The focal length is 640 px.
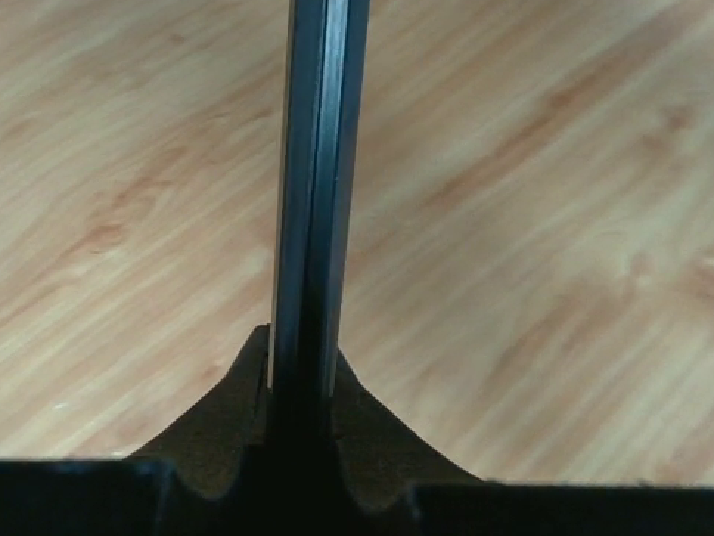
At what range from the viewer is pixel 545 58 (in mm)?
408

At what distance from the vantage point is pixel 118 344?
33.5cm

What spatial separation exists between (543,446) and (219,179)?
23.0 cm

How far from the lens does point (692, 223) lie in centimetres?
38.2

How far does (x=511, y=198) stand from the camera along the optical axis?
0.379 meters

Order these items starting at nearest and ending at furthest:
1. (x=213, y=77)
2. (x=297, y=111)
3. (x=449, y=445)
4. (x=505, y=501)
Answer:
(x=505, y=501) < (x=297, y=111) < (x=449, y=445) < (x=213, y=77)

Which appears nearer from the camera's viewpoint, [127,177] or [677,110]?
[127,177]

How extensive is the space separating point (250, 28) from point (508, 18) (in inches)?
6.49

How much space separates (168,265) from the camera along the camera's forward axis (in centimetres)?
35.0

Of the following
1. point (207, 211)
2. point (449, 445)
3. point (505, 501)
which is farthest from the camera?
point (207, 211)

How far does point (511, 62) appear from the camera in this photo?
406 mm

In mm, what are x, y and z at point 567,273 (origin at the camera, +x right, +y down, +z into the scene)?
(116, 3, 367)

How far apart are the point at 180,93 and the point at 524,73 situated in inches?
8.37

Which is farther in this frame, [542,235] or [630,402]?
[542,235]

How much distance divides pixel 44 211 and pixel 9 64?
10.6 centimetres

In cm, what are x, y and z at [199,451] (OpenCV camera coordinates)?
(-2.0, 2.3, 7.9)

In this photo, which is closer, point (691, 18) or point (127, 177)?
point (127, 177)

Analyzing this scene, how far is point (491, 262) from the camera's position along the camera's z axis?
0.366m

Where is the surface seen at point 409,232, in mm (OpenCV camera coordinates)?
(29, -20, 367)

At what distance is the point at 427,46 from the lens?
0.405 m

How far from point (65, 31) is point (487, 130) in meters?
0.272

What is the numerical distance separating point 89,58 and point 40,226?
0.374 ft

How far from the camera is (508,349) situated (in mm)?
352
